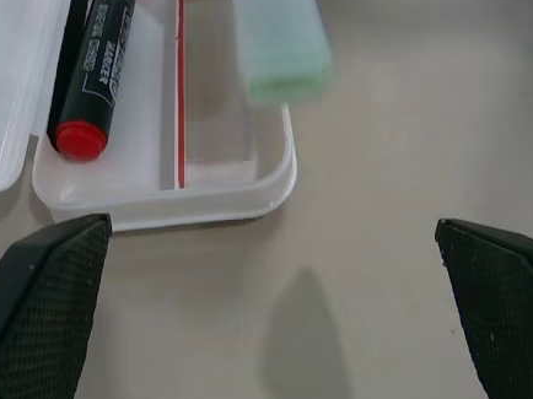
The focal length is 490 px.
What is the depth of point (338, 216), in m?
0.17
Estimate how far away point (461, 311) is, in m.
0.10
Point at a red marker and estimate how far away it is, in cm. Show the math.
Location: (98, 53)
Edge pixels: (82, 45), (124, 58)
Apparent size = √((124 − 82)² + (58 − 45)²) = 44 px
Real size ≈ 1.6 cm
Distance = focal length × real size / apparent size = 490 × 1.6 / 44 = 17.8 cm
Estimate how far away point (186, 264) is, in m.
0.16
